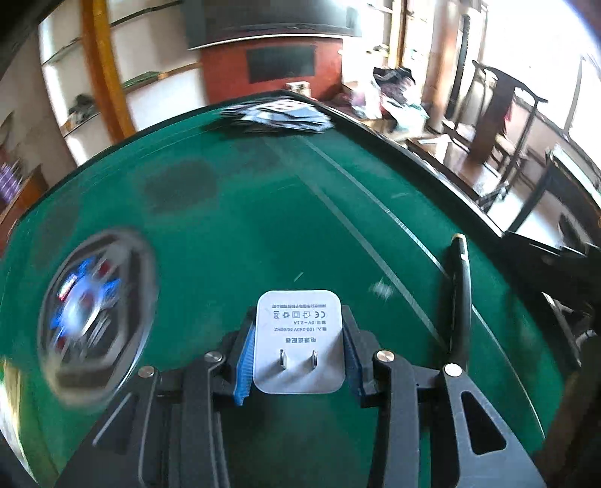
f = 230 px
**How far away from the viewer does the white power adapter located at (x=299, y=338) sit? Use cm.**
10cm

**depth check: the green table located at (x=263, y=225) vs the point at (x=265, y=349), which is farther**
the green table located at (x=263, y=225)

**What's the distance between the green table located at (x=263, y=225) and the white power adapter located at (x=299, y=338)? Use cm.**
12cm

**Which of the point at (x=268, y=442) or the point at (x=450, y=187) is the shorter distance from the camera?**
the point at (x=268, y=442)

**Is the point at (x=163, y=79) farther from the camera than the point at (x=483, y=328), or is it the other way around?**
the point at (x=163, y=79)

